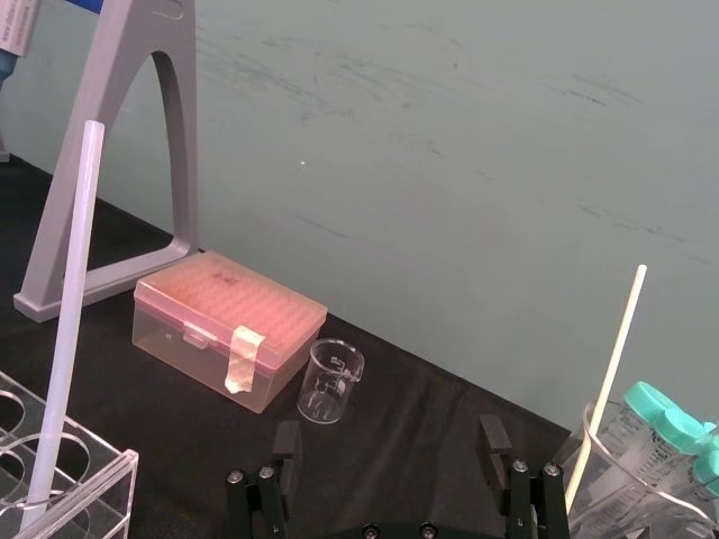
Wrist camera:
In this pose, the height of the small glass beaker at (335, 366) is 5 centimeters.
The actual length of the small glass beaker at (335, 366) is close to 6 centimeters.
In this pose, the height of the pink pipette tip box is 6 centimeters.
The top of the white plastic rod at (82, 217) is 17 centimeters above the work surface.
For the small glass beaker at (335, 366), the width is 3 centimeters.
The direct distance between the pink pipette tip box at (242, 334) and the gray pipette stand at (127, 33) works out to 20 centimeters.
